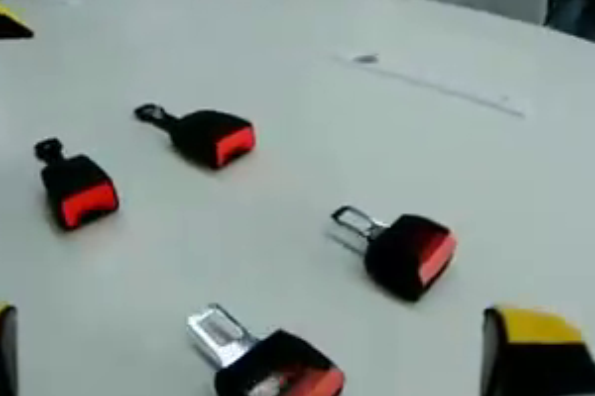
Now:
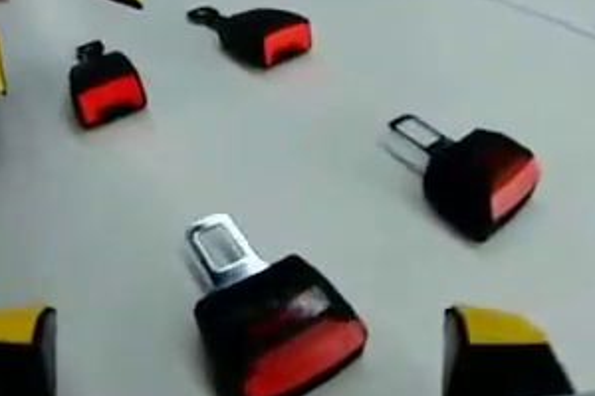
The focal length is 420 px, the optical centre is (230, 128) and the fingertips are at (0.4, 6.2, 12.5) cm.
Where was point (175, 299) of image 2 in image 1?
[188, 374]
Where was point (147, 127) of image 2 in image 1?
[123, 227]
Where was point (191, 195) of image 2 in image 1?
[176, 287]
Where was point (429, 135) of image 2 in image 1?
[365, 223]
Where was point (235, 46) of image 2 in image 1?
[185, 145]
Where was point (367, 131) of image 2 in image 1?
[313, 223]
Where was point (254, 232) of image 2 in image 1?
[239, 314]
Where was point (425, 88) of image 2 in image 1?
[355, 178]
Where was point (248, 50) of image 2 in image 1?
[200, 151]
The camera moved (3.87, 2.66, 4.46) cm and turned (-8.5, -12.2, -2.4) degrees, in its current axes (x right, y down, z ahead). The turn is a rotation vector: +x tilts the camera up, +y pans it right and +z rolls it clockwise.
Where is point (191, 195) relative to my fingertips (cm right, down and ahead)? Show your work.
Same point in image 1: (176, 287)
Lens distortion: small
Corrected for the turn = (176, 287) rotated by (8.5, 12.2, 2.4) degrees = (261, 218)
Shift in x = 261 − 191 = 70 px
Pixels from centre = 261 − 230 = 31 px
Depth = (focal length × move right − pixels from centre × move ahead) / shift = (420 × 3.87 − 31 × 4.46) / 70 = (1625.4 − 138.26) / 70 = 1487.14 / 70 = 21.2 cm
Right of the camera = (x − centre x) × depth / focal length = (191 − 230) × 21.2 / 420 = -2.0 cm
Down from the camera = (y − centre y) × depth / focal length = (195 − 128) × 21.2 / 420 = 3.4 cm
Offset = (right, down, depth) − fingertips = (-2.0, 3.4, 21.2) − (0.4, 6.2, 12.5) = (-2.4, -2.8, 8.7) cm
If I closed now, would that point be between the fingertips? no
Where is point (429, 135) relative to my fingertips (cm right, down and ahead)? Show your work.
Same point in image 1: (365, 223)
Lens distortion: too large to triangulate
Depth ≈ 21.3 cm
Right of the camera ≈ 10.9 cm
Down from the camera ≈ 0.4 cm
Offset = (right, down, depth) − fingertips = (10.9, 0.4, 21.3) − (0.4, 6.2, 12.5) = (10.5, -5.8, 8.8) cm
If I closed now, would that point be between the fingertips? no
